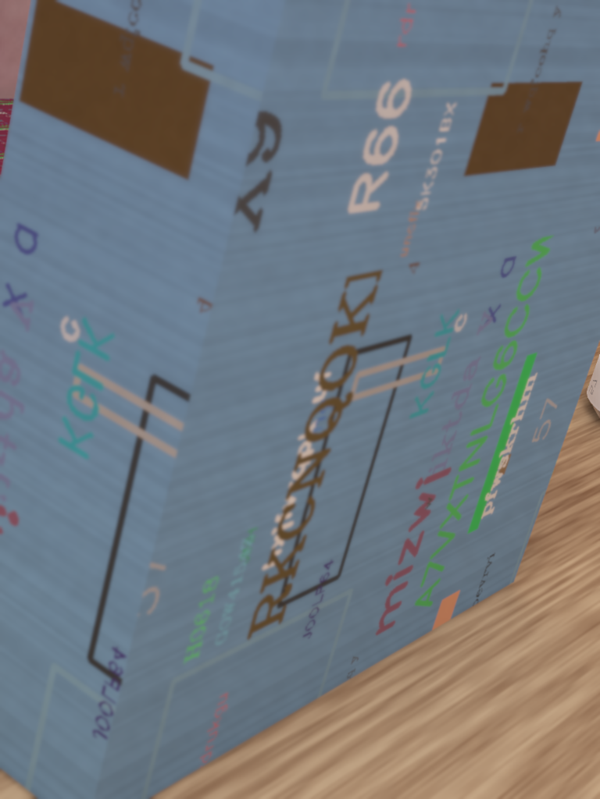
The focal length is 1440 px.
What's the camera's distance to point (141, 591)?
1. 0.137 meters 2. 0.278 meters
2
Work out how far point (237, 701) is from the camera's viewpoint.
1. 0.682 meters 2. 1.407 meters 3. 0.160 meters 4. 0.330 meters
4
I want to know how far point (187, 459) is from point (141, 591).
0.029 meters
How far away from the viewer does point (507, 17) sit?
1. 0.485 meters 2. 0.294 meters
2
